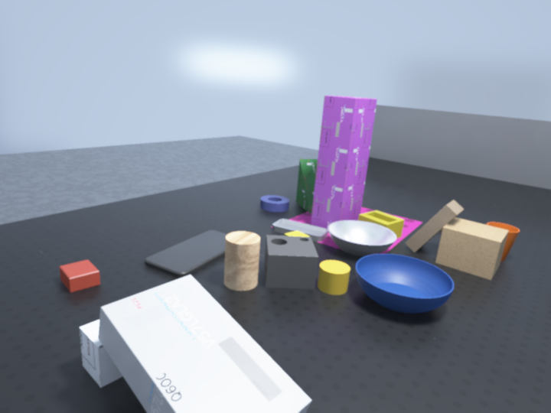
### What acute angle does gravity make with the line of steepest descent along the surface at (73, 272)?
89 deg

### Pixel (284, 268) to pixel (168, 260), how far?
173 millimeters

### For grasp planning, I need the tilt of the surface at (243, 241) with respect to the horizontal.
2 deg

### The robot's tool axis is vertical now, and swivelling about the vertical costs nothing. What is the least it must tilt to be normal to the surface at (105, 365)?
90 deg

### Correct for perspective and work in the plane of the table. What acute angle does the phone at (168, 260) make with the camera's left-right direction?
60 deg

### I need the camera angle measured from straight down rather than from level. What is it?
73 deg

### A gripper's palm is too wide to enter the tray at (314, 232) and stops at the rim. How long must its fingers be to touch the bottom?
8 millimeters

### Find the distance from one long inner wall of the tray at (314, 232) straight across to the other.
43 millimeters

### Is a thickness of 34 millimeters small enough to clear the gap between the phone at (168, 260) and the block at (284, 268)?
yes

